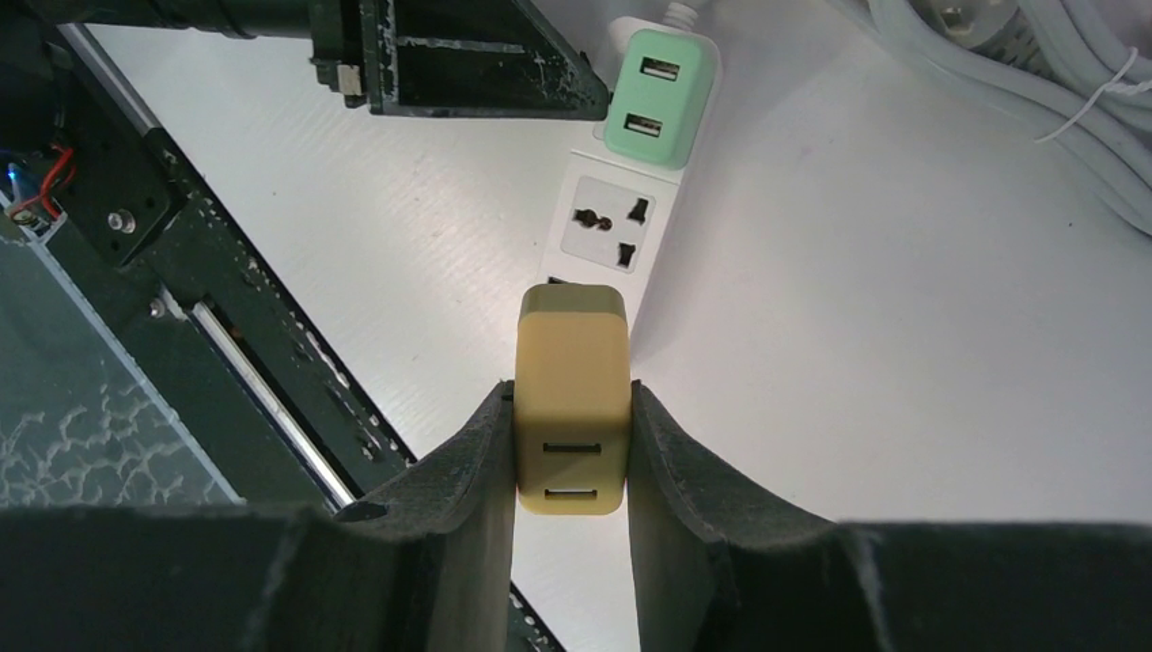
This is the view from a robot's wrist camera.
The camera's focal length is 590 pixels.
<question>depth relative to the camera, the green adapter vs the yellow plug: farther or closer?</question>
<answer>Farther</answer>
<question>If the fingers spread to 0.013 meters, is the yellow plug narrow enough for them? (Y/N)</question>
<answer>N</answer>
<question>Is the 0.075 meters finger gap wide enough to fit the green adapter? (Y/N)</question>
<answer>Y</answer>
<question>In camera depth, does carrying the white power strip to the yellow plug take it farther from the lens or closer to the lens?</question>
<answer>Closer</answer>
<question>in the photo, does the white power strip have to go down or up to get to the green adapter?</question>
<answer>Up</answer>
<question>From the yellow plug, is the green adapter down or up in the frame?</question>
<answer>Up</answer>
